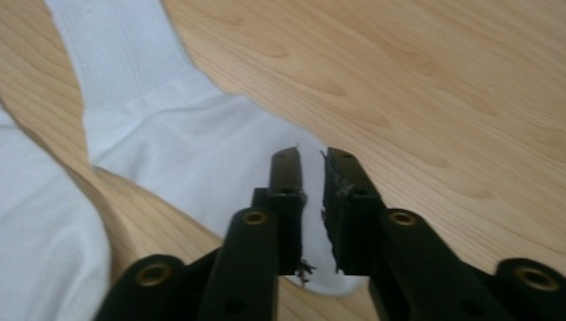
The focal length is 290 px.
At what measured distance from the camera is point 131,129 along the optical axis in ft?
0.593

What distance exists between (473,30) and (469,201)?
140mm

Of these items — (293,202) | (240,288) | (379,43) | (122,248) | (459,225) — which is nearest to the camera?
(240,288)

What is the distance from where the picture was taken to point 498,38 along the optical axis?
23.0 centimetres

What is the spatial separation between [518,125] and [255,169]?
19.2 cm

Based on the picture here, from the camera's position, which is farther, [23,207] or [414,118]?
[414,118]

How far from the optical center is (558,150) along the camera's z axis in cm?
20.5

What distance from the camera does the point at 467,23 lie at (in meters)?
0.232

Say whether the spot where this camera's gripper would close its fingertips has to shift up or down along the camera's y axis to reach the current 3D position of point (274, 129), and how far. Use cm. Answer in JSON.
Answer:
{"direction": "up", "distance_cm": 2.7}

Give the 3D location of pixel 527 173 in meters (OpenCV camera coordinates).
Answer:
(0.169, 0.009, 0.198)

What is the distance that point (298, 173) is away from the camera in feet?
0.289

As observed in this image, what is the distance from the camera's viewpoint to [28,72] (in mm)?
186

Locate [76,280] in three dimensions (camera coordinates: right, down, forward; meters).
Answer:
(-0.110, 0.064, 0.154)

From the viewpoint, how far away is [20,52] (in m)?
0.189

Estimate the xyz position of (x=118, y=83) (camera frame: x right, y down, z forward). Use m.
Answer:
(-0.107, -0.050, 0.189)

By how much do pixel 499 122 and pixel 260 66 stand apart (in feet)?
0.577

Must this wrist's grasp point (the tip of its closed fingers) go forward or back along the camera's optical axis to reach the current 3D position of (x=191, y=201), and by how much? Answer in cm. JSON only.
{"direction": "forward", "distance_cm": 5.9}

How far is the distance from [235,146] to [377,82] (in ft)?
0.363

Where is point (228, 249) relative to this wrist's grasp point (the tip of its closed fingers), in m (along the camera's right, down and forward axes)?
(-0.020, 0.012, -0.051)

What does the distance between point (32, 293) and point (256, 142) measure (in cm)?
14.4

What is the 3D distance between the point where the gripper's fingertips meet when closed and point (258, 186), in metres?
0.070

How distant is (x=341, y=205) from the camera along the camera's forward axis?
0.257 feet

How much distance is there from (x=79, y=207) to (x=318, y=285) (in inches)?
5.62

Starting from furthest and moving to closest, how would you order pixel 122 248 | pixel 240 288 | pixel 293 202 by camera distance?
pixel 122 248 > pixel 293 202 > pixel 240 288

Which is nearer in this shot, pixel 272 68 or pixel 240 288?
pixel 240 288

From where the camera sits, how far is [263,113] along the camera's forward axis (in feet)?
0.631

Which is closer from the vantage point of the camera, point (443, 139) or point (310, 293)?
point (310, 293)
